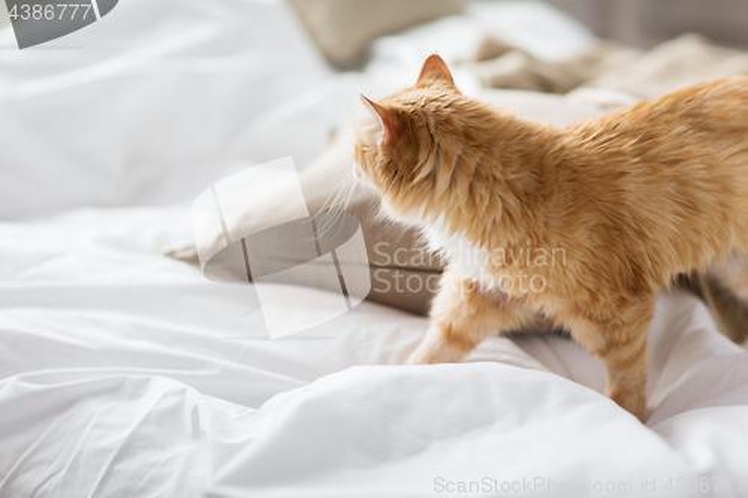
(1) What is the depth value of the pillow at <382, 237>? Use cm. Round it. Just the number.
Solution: 64
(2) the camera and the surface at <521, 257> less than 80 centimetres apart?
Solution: yes
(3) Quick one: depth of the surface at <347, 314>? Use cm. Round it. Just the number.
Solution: 62
